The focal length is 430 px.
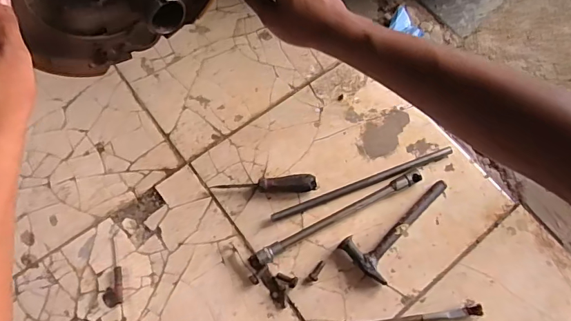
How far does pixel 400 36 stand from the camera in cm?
37.7

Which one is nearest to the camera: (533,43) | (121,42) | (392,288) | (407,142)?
(121,42)

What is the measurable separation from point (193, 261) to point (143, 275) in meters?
0.08

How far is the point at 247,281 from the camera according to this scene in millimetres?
661

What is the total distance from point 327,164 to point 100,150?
15.10 inches

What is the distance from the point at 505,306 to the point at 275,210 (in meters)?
0.38

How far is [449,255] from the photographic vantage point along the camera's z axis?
0.67 meters

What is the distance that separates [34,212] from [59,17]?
15.00 inches

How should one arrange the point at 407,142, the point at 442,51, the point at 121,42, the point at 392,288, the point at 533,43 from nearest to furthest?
the point at 442,51
the point at 121,42
the point at 392,288
the point at 407,142
the point at 533,43

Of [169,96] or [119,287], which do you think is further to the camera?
[169,96]

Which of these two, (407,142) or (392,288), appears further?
(407,142)

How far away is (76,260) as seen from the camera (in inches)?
26.53

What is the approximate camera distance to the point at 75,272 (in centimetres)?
66.7

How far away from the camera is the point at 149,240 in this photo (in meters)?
0.69

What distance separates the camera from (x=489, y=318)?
632 mm

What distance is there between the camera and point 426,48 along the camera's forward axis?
35.9cm

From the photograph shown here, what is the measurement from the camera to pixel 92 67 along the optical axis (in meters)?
0.48

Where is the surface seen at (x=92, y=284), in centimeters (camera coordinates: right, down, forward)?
(-28.5, 18.2, 66.3)

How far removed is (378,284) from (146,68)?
0.55 m

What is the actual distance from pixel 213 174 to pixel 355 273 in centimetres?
28.1

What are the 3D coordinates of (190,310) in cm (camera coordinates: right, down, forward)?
(-13.8, 22.1, 65.4)

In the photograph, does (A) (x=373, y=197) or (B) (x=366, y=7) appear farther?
(B) (x=366, y=7)

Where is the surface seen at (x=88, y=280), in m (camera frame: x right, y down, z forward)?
(-0.292, 0.178, 0.664)
